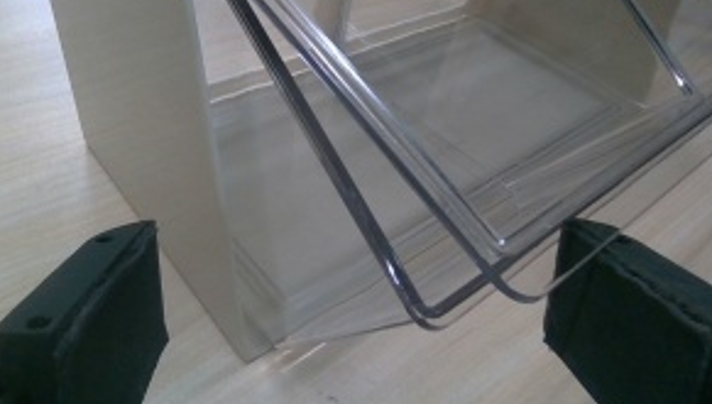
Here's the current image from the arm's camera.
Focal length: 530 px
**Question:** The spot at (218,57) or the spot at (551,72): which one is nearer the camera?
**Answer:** the spot at (218,57)

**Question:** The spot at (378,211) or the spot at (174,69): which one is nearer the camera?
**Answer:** the spot at (174,69)

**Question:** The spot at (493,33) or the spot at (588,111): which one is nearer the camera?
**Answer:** the spot at (588,111)

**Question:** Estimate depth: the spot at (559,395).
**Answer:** 17.5 cm

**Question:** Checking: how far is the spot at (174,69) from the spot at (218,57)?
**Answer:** 16.0 cm

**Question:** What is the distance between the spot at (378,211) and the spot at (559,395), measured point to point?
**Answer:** 9.1 cm

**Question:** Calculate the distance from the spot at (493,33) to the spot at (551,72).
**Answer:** 4.7 cm

